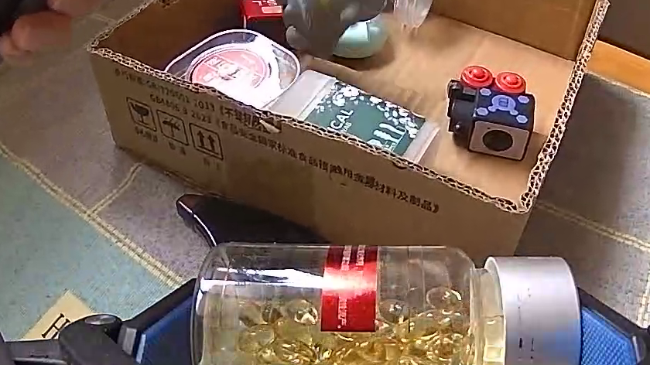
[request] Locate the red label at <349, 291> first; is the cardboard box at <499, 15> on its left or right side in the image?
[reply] right
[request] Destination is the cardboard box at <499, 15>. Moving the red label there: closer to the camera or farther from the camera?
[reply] farther
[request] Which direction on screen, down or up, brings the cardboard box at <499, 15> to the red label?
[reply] down
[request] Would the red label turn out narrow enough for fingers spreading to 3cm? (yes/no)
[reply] yes
